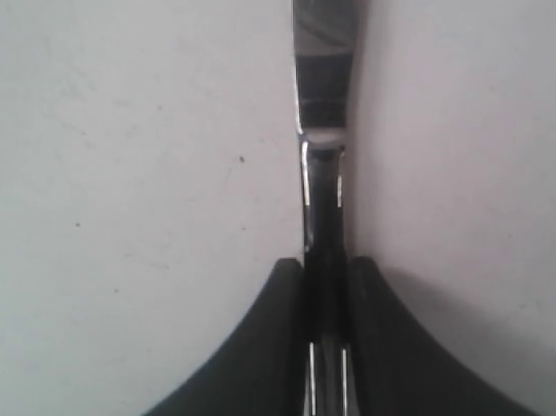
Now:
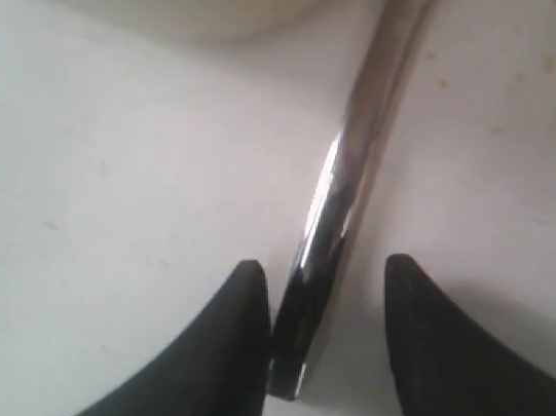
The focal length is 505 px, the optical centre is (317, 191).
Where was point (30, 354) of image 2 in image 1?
out of view
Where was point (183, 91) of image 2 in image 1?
out of view
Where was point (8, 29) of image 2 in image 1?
out of view
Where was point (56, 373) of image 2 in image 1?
out of view
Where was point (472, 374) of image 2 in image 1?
on the gripper
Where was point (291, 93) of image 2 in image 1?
out of view
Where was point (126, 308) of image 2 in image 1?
out of view
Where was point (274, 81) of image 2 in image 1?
out of view
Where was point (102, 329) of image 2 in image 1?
out of view
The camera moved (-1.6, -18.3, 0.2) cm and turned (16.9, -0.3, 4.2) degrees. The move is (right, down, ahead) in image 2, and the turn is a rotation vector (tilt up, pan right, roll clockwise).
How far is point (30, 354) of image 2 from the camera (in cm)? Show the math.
Match in image 1: out of view, so can't triangulate
Depth by eye ≈ 13.2 cm
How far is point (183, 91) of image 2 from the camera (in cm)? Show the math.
Match in image 1: out of view, so can't triangulate
Depth by eye ≈ 13.7 cm
